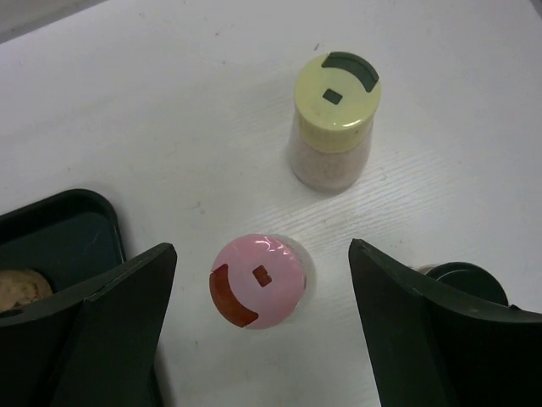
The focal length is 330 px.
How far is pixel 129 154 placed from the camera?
0.991 ft

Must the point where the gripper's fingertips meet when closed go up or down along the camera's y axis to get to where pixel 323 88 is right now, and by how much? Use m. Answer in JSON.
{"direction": "up", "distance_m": 0.082}

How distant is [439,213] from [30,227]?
1.144ft

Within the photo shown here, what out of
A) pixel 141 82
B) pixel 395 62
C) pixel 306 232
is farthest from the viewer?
pixel 141 82

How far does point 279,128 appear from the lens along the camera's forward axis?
29.2cm

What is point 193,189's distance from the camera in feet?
0.949

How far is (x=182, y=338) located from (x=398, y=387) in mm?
213

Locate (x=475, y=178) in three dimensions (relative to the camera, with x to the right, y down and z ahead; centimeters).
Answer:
(16.4, -2.3, 26.6)

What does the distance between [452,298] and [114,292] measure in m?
0.089

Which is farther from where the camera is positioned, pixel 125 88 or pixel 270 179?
pixel 125 88

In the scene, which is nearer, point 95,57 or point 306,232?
point 306,232

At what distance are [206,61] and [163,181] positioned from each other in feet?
0.397

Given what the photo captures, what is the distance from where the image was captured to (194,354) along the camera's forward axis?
0.263 meters

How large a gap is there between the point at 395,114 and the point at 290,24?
0.131m

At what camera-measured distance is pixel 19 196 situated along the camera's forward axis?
0.306 metres

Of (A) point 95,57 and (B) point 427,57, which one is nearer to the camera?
(B) point 427,57

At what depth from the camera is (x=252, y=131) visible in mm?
294

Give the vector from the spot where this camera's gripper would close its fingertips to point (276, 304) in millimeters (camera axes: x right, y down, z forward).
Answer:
(7, 28, 11)

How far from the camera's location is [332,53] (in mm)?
182

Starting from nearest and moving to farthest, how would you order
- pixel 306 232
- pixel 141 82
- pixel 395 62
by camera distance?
pixel 306 232 → pixel 395 62 → pixel 141 82

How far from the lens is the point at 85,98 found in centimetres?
31.9

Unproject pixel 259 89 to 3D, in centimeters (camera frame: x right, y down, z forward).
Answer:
(-1.2, -10.6, 30.1)

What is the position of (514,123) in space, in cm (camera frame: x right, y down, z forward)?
(19.9, -6.8, 27.1)

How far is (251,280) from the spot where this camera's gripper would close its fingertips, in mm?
22

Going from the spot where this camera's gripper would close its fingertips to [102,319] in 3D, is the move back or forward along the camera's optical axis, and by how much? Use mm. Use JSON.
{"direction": "back", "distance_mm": 63}

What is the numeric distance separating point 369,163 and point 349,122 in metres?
0.112

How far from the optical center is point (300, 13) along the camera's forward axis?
312 mm
